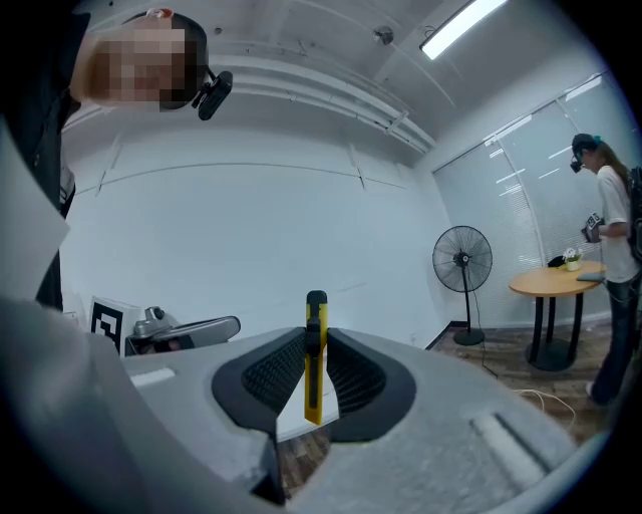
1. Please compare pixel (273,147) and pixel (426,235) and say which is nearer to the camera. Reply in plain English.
I'd say pixel (273,147).
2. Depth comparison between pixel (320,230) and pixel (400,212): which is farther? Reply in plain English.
I'd go with pixel (400,212).
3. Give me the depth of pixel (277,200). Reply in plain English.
Its depth is about 41.2 in.
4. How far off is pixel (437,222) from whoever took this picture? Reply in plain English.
Its depth is about 69.5 in.
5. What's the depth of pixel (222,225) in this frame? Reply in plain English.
Depth: 33.6 in.
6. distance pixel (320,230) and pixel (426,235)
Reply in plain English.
About 59.1 in apart.
